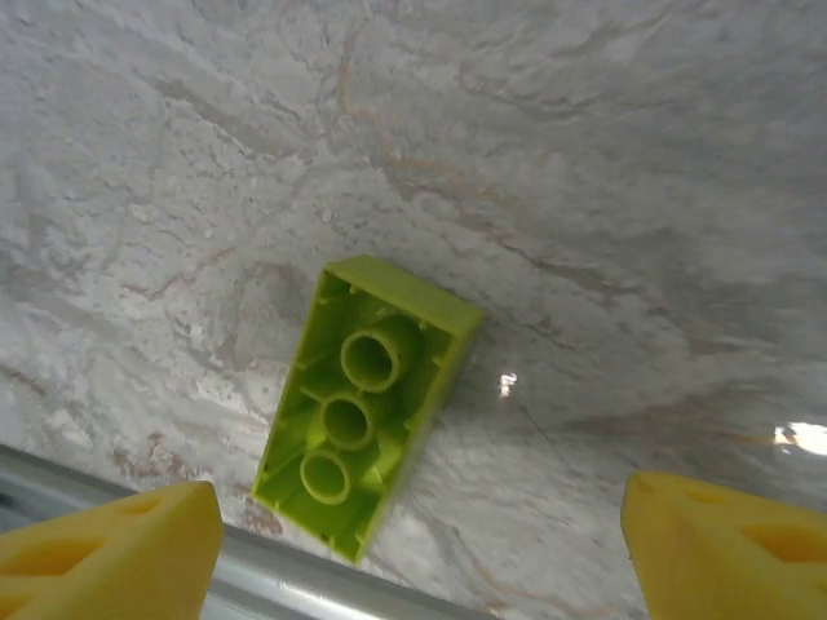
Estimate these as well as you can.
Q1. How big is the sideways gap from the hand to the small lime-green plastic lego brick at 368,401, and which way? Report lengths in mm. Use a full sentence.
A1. Measured left/right from the fingertips, the small lime-green plastic lego brick at 368,401 sits 11 mm to the left.

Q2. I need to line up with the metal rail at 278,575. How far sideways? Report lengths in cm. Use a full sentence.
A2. I need to move sideways to line up with the metal rail at 278,575, and the move is 4.5 cm to the left.

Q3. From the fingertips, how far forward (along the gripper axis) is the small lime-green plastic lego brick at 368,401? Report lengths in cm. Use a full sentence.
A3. The forward offset of the small lime-green plastic lego brick at 368,401 from the gripper's fingertips along the gripper's axis is 2.1 cm.

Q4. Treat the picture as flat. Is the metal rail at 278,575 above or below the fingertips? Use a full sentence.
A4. In the picture, the metal rail at 278,575 is below the fingertips.

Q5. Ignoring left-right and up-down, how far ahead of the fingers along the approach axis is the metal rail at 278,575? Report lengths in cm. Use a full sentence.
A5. Counting only the direction the gripper points, the metal rail at 278,575 is ahead of the jaw tips by 4.1 cm.

